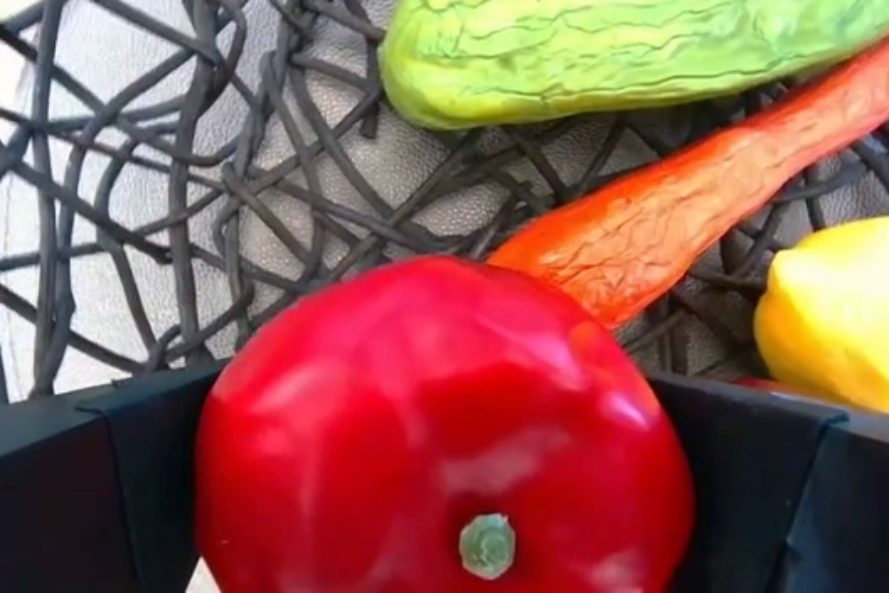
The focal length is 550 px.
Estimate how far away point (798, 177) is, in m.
0.16
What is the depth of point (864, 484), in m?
0.06
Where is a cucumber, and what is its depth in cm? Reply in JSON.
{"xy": [585, 46], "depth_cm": 12.1}
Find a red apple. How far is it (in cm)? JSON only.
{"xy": [441, 432], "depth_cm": 6.8}
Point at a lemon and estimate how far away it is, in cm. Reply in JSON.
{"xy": [837, 315], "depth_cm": 12.3}
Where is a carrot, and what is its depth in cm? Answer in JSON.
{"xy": [686, 196], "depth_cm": 12.4}
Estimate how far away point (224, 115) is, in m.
0.16
